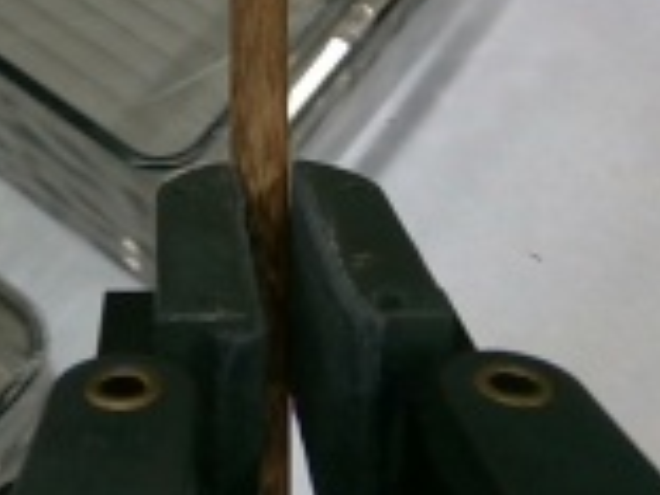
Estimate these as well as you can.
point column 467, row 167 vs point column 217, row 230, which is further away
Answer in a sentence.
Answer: That would be point column 467, row 167.
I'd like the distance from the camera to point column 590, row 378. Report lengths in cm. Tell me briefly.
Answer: Approximately 25.4 centimeters.
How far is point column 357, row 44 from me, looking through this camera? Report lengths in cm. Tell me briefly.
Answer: Depth: 24.5 centimeters.
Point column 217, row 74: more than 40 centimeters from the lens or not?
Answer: No
